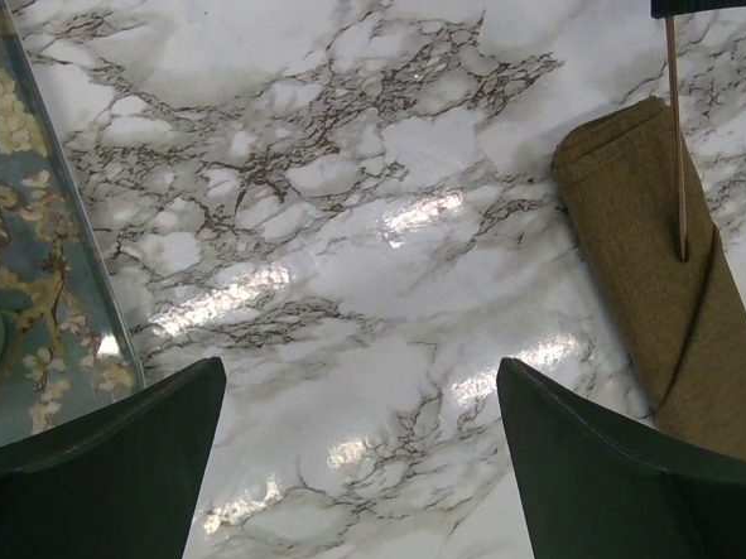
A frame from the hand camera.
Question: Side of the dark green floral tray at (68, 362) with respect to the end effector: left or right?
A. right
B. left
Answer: B

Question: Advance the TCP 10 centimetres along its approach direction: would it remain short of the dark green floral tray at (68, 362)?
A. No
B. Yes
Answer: A

